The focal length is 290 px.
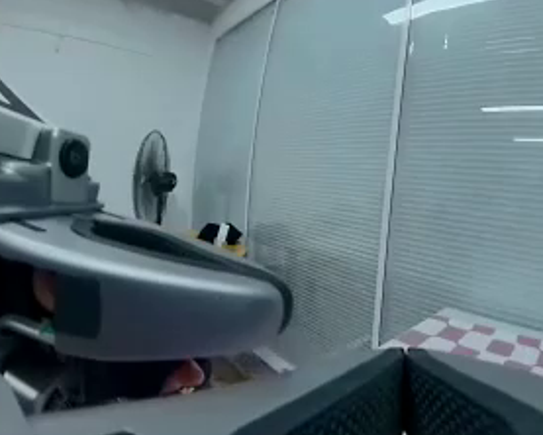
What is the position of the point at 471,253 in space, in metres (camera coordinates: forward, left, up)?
(0.746, -0.586, -0.119)

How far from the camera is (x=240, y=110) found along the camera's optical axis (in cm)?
211.1

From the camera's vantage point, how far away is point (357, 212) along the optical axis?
115.3 cm

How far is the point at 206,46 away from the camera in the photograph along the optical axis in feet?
9.14

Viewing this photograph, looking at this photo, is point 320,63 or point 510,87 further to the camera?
point 320,63

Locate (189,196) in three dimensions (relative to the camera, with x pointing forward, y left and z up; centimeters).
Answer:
(289.9, 75.3, 18.2)

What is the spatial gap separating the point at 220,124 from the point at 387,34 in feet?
5.27

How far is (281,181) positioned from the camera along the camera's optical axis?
162.4 cm

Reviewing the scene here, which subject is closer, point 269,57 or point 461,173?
point 461,173

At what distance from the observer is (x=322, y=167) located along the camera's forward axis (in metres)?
1.34

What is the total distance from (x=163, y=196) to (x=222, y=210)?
634 millimetres

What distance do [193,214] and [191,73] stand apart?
50.20 inches

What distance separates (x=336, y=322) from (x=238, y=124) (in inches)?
58.26

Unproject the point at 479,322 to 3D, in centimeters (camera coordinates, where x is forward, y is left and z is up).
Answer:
(66.6, -55.5, -31.6)

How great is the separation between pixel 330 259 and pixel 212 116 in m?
1.78

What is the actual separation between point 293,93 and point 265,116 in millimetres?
283

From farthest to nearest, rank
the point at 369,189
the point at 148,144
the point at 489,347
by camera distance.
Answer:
the point at 148,144
the point at 369,189
the point at 489,347

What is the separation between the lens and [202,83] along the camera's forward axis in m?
2.82

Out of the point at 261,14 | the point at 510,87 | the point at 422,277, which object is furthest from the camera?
the point at 261,14

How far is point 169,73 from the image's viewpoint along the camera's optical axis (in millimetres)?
2715

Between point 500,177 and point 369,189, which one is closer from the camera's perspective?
point 500,177

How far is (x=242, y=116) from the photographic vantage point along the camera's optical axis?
2072 mm

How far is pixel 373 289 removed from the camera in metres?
1.09
